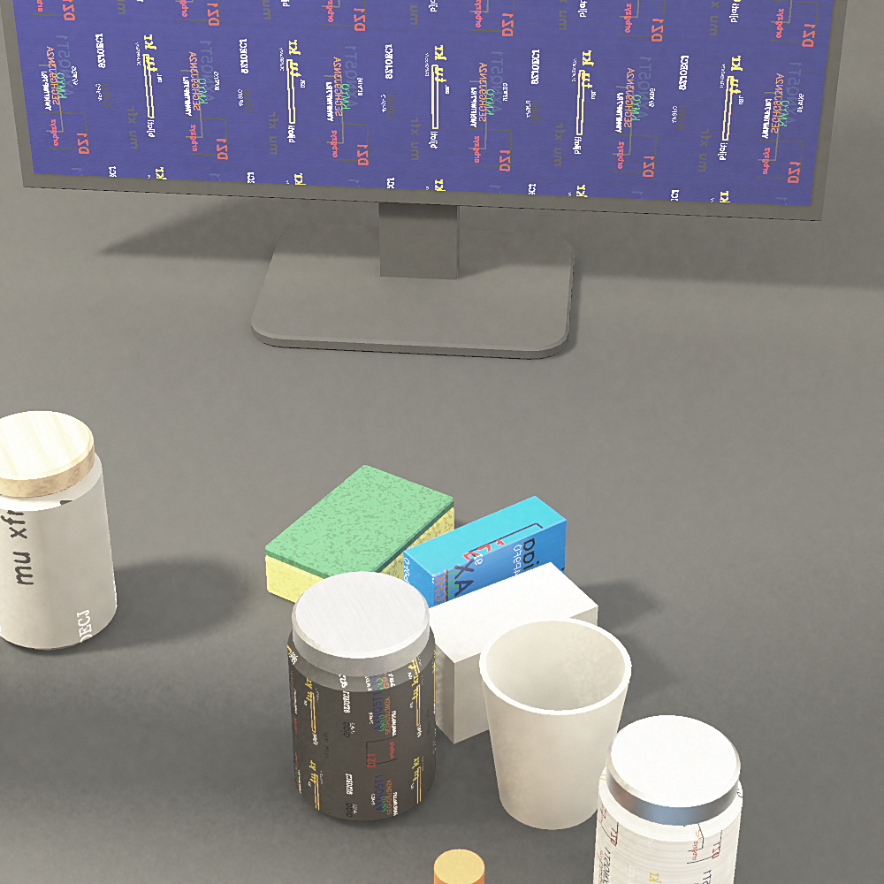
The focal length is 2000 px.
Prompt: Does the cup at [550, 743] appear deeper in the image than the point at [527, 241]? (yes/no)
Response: no

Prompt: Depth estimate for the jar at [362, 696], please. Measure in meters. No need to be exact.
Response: 0.9

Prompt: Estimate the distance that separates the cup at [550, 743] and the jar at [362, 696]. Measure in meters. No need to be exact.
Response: 0.1

